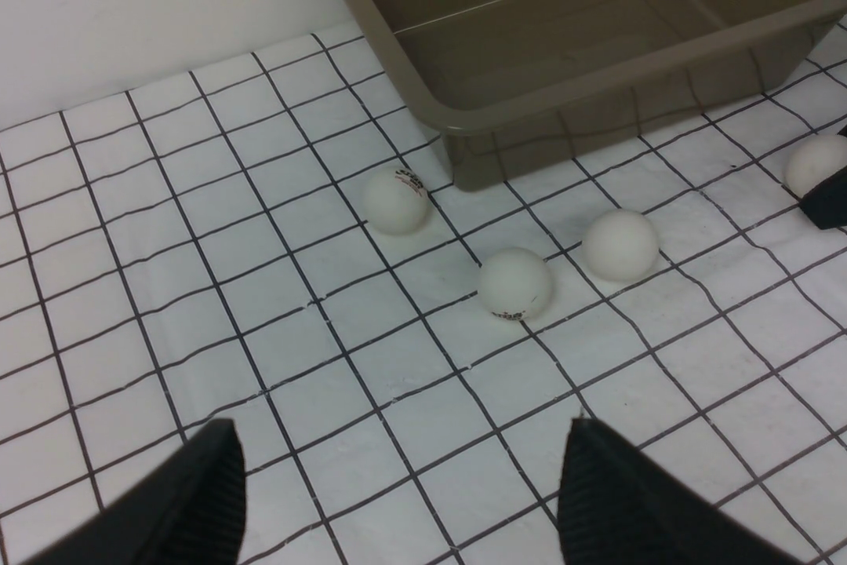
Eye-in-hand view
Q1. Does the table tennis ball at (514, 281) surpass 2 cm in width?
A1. Yes

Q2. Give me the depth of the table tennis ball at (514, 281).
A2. 14.8 in

